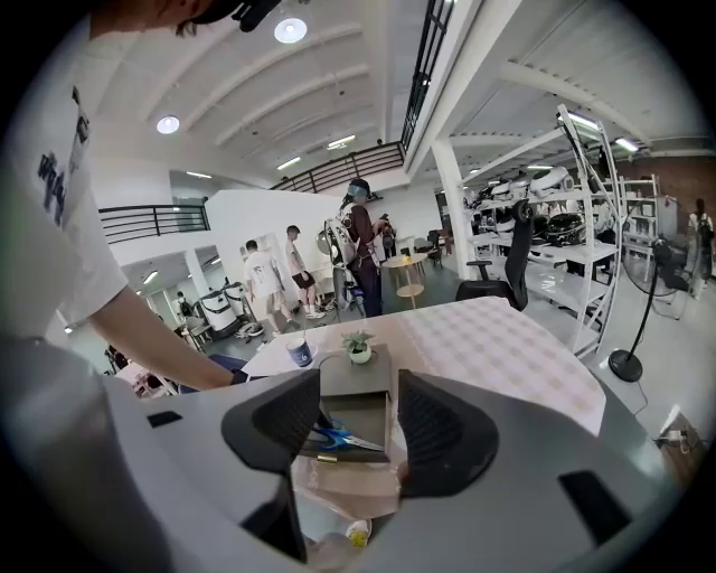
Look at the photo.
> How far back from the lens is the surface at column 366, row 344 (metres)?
0.46
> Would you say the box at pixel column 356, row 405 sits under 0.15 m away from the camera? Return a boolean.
false
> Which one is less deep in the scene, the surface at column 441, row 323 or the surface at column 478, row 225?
surface at column 441, row 323
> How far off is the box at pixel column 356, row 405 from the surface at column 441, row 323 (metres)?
0.43
